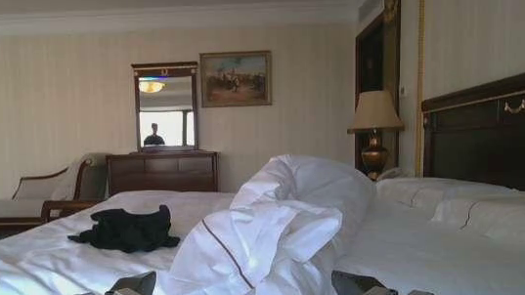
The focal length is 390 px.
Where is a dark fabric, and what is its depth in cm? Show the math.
Pixel: (120, 230)
Edge pixels: (80, 234), (170, 227)
Size in the image = sqrt((170 - 80)**2 + (234 - 227)**2) = 90 px
Real size ~ 26.5 cm
Depth = focal length * real size / size in the image = 390 * 26.5 / 90 = 114.8 cm
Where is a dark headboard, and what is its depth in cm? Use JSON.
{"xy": [479, 127], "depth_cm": 204.5}
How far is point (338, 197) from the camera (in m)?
1.260
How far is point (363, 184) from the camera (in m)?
1.481
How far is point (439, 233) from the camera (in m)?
1.332
